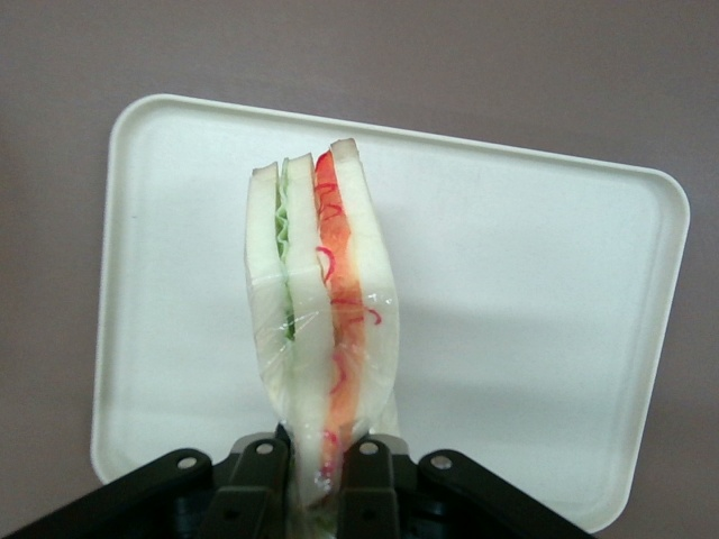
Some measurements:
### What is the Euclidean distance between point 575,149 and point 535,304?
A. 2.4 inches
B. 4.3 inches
B.

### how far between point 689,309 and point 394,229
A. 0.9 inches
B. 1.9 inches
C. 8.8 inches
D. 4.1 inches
C.

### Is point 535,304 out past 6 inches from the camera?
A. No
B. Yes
B.

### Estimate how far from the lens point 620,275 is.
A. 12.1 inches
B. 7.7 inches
A.

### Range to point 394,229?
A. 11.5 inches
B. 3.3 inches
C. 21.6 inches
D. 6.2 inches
A.

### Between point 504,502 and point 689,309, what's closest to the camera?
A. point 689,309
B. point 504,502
B.

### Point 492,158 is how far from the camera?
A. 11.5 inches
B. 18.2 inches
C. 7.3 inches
A.

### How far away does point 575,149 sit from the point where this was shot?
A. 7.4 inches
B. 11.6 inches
B.

